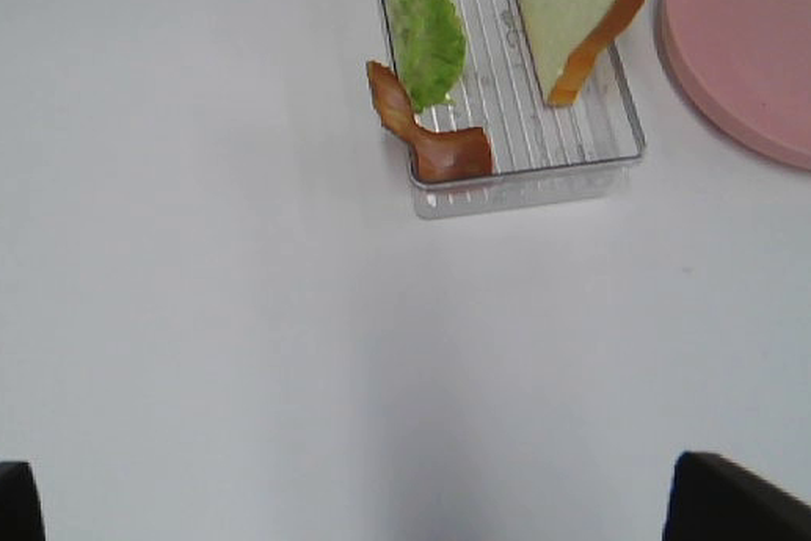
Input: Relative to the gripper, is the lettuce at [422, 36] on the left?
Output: no
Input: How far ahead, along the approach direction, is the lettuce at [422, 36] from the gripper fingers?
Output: 41.7 centimetres
